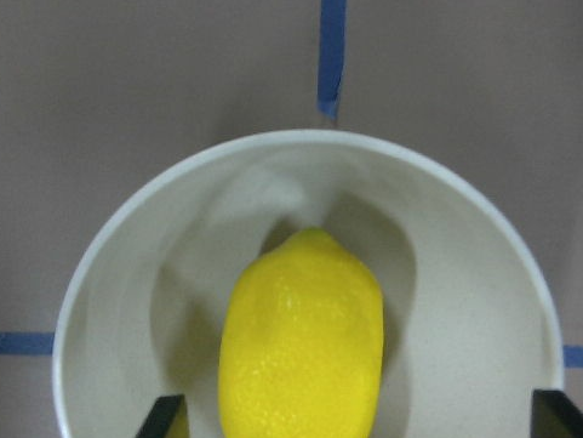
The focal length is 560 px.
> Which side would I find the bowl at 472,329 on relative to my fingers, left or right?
right
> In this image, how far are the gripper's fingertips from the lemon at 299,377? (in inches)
~1.0 inches
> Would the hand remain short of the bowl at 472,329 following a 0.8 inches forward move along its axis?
yes
